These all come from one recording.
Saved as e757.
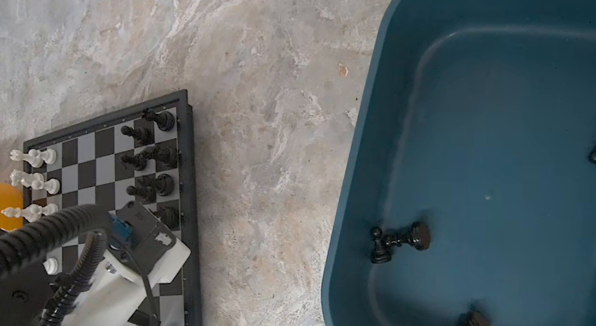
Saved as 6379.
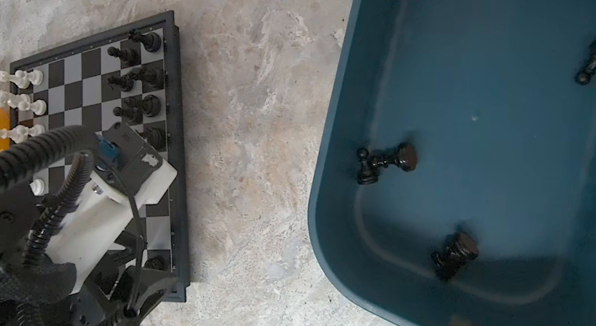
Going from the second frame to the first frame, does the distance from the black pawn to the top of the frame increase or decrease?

Increase.

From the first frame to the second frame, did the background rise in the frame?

Yes.

